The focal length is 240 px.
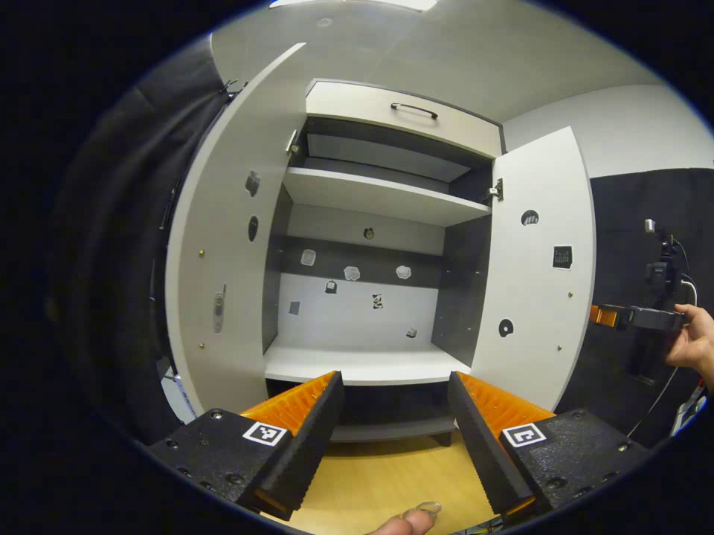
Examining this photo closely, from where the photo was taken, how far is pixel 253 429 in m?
0.067

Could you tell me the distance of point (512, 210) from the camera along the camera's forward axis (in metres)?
0.395

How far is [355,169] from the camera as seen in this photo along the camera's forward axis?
67.1 cm

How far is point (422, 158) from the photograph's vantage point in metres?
0.555

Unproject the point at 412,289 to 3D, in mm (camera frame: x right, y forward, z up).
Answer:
(165, 694, -75)

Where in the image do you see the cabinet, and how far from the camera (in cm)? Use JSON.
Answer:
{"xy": [370, 223], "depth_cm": 67.9}

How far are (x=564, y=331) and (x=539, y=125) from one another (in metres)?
2.045

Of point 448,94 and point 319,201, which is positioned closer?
point 319,201

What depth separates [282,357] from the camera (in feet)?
1.632

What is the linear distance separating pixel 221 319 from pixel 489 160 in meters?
0.634

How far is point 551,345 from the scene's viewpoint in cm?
25.3

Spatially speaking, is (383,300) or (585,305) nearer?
(585,305)

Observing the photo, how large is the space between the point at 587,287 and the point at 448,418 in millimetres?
530

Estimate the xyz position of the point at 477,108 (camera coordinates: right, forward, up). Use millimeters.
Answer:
(936, 1403, 1570)

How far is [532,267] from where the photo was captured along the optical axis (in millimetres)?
329

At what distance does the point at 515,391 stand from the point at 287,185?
0.660 meters

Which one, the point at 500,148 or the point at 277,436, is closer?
the point at 277,436

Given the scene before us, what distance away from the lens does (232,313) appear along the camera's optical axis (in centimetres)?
26.0

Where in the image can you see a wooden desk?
(384, 475)

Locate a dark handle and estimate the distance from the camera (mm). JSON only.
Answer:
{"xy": [414, 110], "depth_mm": 421}
